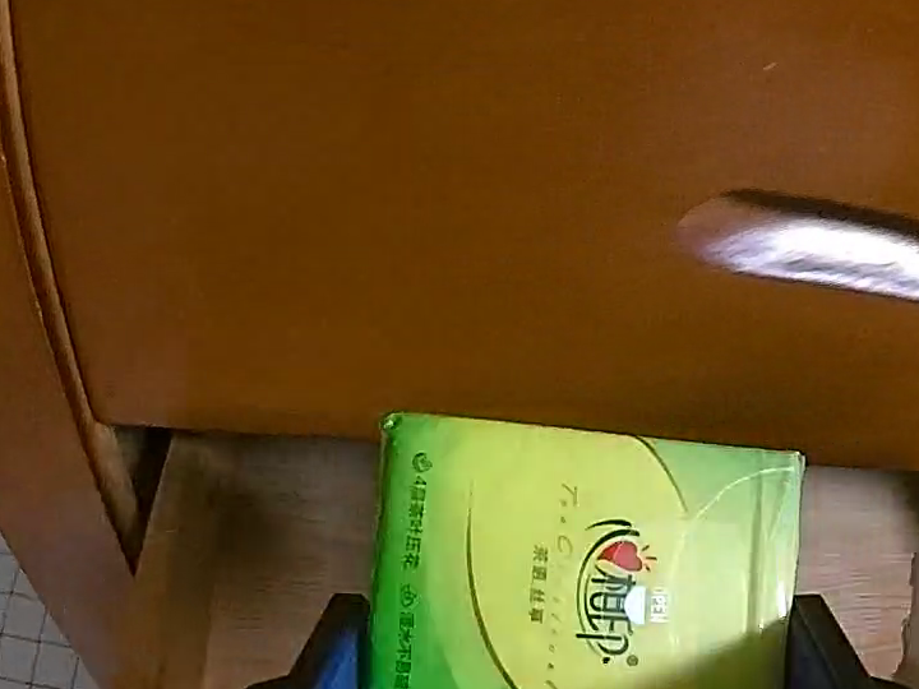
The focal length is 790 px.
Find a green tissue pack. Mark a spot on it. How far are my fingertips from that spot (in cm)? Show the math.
Where the fingertips would meet: at (570, 611), depth ~ 13.1 cm
Green tissue pack: at (589, 576), depth ~ 11.0 cm
Forward = object depth - fingertip depth = 11.0 - 13.1 = -2.1 cm
Right of the fingertips ~ 0.3 cm
Down from the fingertips ~ -1.1 cm
Distance = sqrt(forward**2 + right**2 + down**2) = sqrt((-2.1)**2 + 0.3**2 + (-1.1)**2) = 2.4 cm
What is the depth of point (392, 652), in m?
0.11
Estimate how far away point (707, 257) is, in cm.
16.9
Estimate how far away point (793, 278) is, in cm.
17.6
